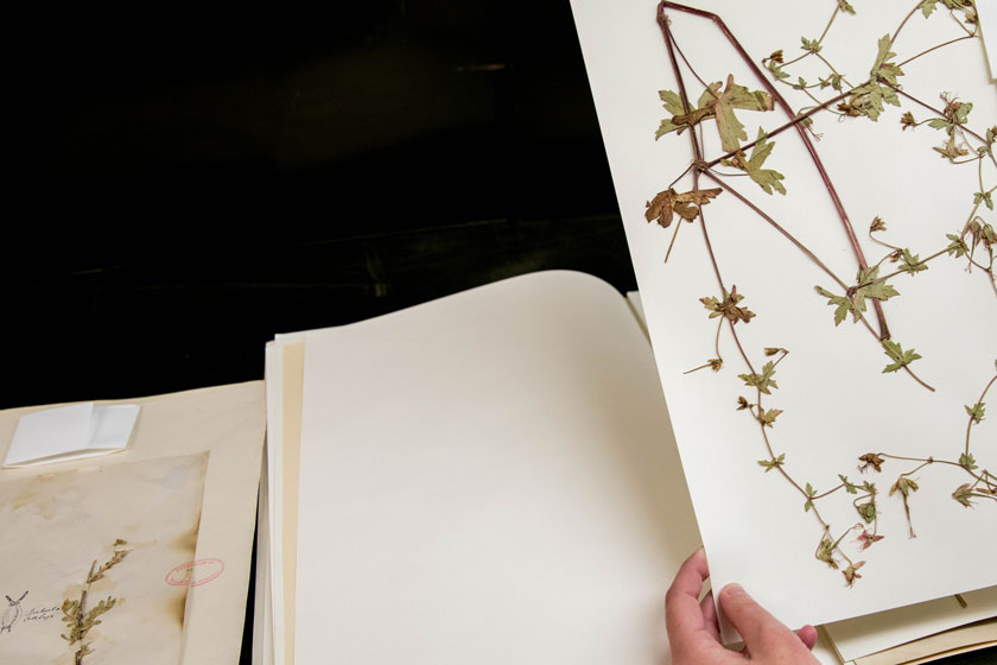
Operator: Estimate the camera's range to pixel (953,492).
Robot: Around 548 millimetres
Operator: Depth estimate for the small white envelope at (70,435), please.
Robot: Around 675 millimetres
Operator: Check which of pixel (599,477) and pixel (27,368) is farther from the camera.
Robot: Pixel (27,368)
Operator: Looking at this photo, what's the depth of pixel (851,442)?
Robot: Around 549 millimetres
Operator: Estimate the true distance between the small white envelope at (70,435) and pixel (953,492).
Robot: Around 541 millimetres
